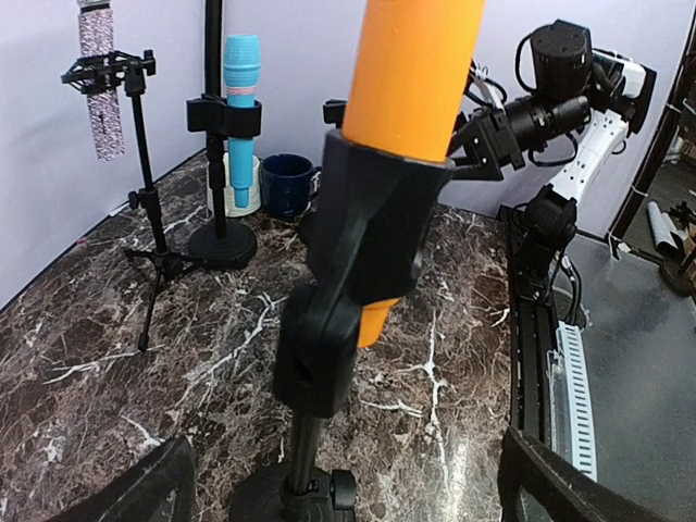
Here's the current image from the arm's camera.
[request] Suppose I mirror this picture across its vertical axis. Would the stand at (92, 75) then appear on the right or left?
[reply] right
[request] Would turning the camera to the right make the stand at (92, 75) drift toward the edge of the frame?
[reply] yes
